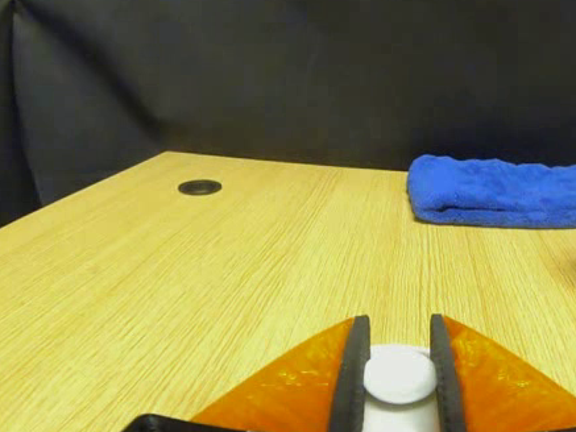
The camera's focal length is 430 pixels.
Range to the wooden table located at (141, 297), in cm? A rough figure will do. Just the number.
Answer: 32
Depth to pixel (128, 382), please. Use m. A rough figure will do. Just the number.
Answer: 0.23
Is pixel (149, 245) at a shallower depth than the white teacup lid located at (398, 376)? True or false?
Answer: False
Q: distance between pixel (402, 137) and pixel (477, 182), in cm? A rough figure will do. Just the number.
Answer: 14
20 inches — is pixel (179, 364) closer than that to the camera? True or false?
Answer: True
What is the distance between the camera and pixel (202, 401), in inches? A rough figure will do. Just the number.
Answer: 9
